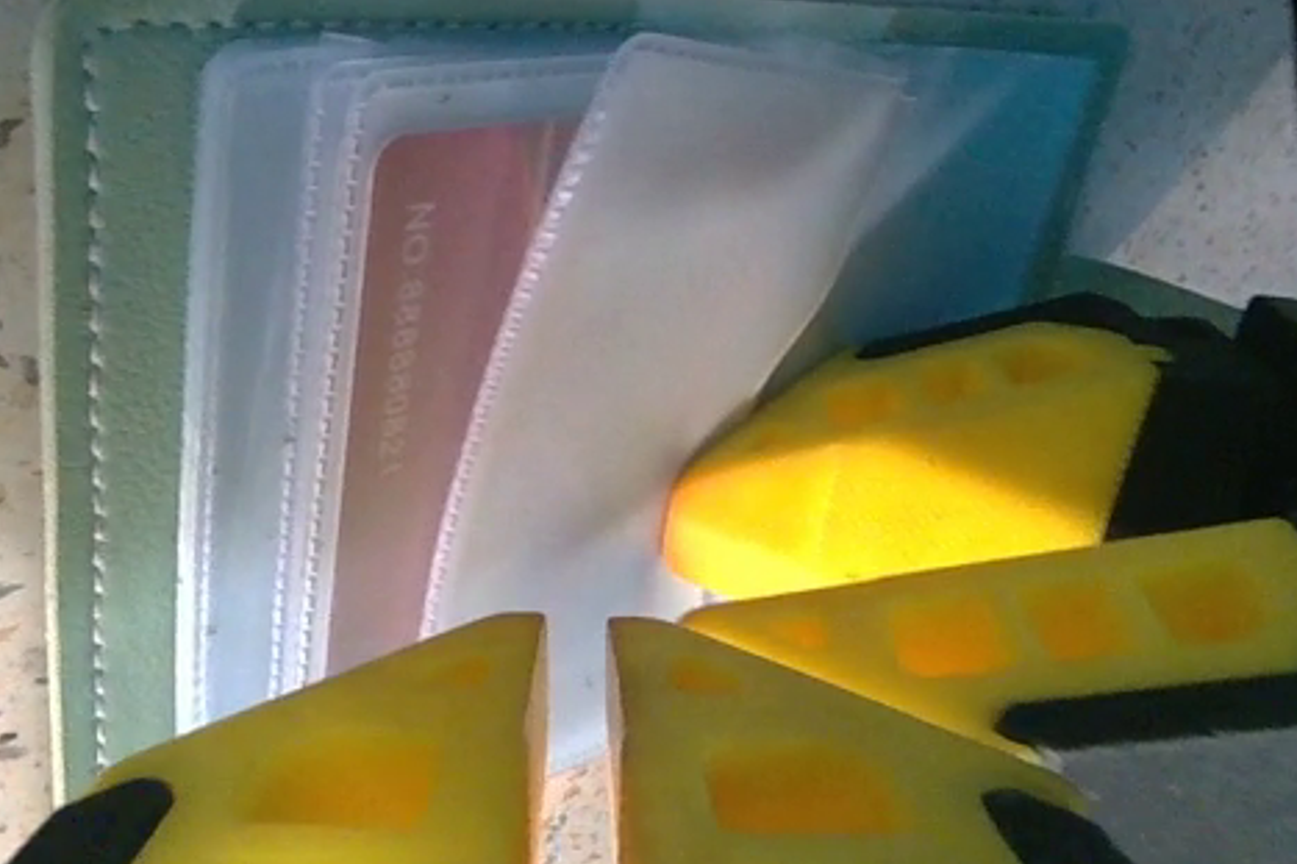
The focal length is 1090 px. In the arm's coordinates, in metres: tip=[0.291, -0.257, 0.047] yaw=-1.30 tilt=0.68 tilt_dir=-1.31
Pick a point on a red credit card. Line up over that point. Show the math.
Red credit card: pixel (454, 340)
Spot straight below the gripper: (378, 480)
Offset right in the image ≈ 0.010 m
Offset up in the image ≈ 0.014 m
Image right, in the arm's axes = (cos(yaw), sin(yaw)) = (cos(-1.30), sin(-1.30)) = (0.267, -0.964)
Image up, in the arm's axes = (-sin(yaw), cos(yaw)) = (0.964, 0.267)
Move = offset right × image right + offset up × image up = 0.010 × (0.267, -0.964) + 0.014 × (0.964, 0.267) = (0.016, -0.006) m
New position = tip + move = (0.291, -0.257) + (0.016, -0.006) = (0.307, -0.263) m
Length of the move = √(0.016² + (-0.006)²) = 0.017 m
Already lined up (within 0.02 m)? 0.017 < 0.02, so yes
